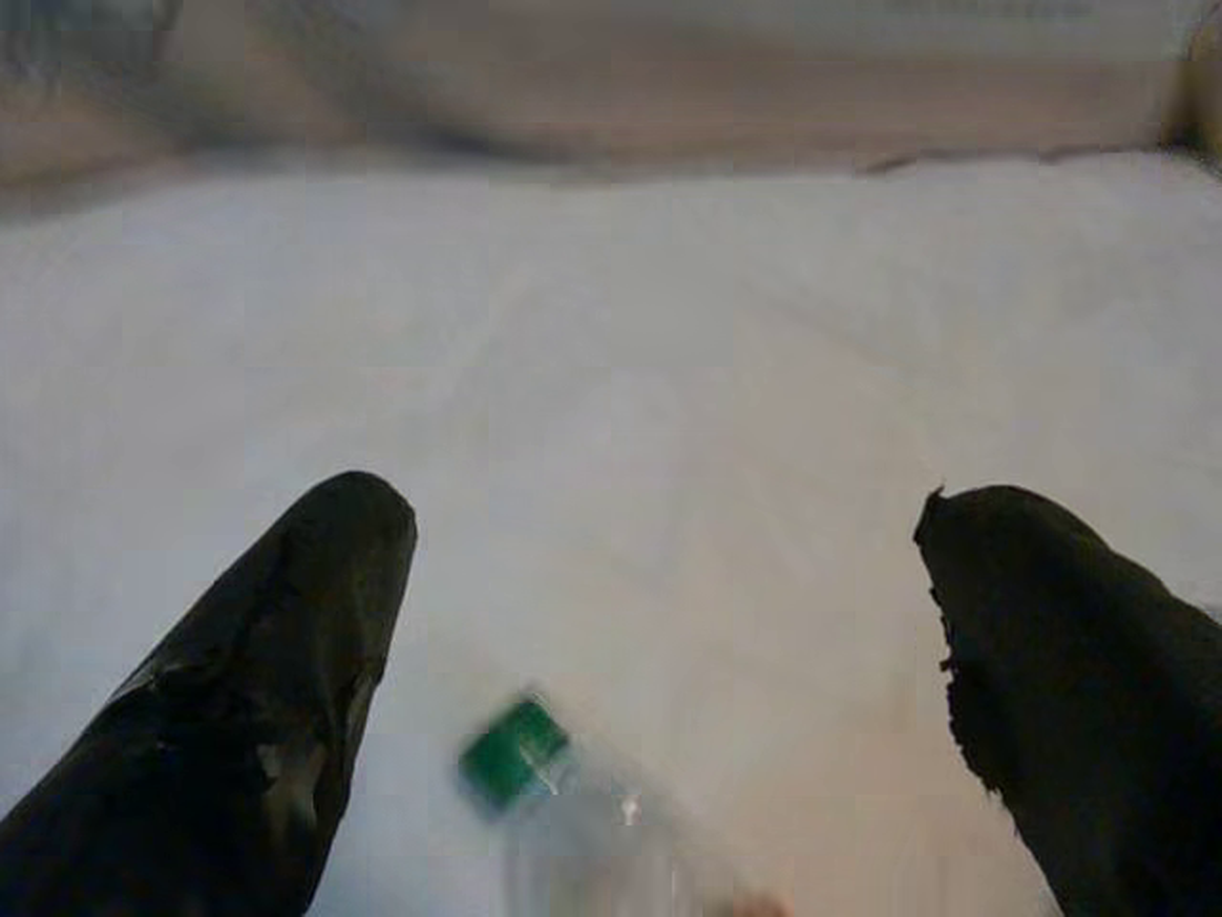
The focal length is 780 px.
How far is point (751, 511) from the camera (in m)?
0.35
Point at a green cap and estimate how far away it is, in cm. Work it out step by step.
Location: (510, 749)
Edges: (475, 786), (551, 720)
Size in pixels = √((551 - 475)² + (786 - 720)²) = 101 px
Physical size ≈ 3.0 cm
Depth = focal length × physical size / size in pixels = 780 × 3.0 / 101 = 23.2 cm
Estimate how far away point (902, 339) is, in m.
0.46
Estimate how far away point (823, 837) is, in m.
0.27
